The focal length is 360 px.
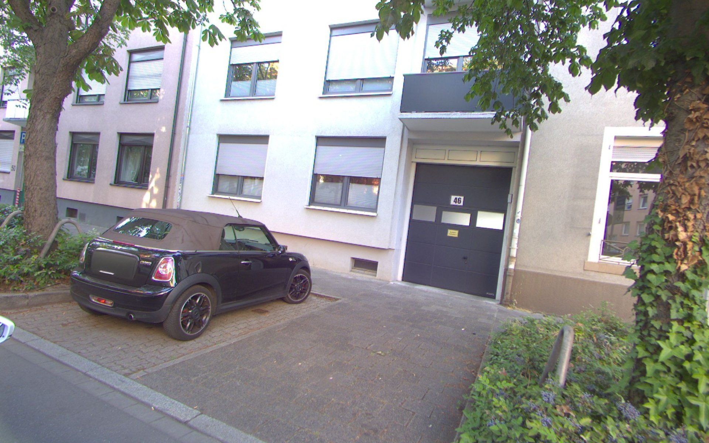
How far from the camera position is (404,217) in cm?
943

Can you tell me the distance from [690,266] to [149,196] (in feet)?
46.8

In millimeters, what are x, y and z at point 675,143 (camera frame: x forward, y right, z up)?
(2265, 1986, 526)

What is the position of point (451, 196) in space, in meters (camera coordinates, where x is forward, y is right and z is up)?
(9.20, 2.40, 0.86)

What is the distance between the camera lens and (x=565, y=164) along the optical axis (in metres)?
7.60

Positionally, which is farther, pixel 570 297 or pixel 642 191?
pixel 642 191

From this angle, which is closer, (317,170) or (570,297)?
(570,297)

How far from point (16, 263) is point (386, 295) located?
6005 mm

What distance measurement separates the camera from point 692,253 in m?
2.14

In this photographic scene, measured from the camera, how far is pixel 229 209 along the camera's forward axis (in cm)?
1130

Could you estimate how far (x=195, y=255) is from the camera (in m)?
4.23

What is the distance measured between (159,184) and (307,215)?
20.3 ft

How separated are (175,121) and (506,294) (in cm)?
1149

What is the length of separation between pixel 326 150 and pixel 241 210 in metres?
3.26

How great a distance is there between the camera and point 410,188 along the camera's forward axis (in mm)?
9561

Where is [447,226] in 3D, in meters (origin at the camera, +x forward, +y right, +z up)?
(9.17, 2.30, 0.13)

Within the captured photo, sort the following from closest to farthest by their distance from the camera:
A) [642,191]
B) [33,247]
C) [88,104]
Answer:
[33,247]
[642,191]
[88,104]

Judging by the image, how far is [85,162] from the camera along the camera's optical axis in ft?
51.3

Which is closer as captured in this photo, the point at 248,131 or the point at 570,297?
the point at 570,297

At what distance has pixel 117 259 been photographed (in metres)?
3.99

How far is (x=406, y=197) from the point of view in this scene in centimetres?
945

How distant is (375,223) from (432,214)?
1.50 metres

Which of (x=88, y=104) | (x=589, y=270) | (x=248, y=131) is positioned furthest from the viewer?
(x=88, y=104)
